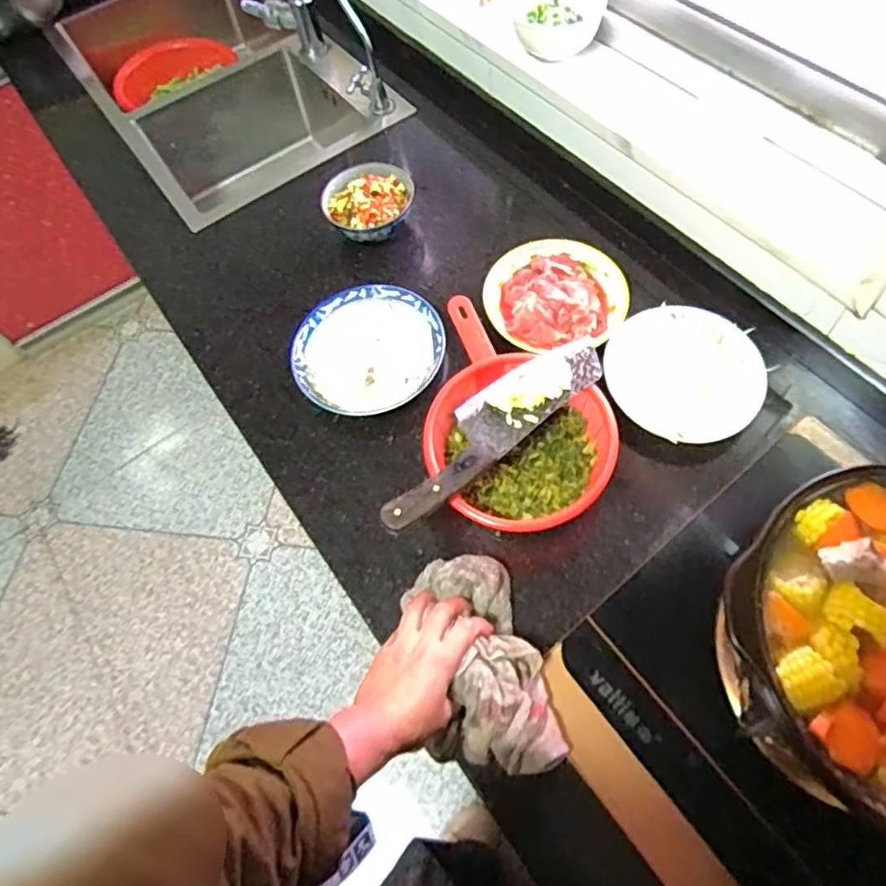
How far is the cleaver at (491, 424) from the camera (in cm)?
63.2
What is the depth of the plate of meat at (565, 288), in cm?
78.7
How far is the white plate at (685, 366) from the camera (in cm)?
72.2
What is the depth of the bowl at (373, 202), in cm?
87.0
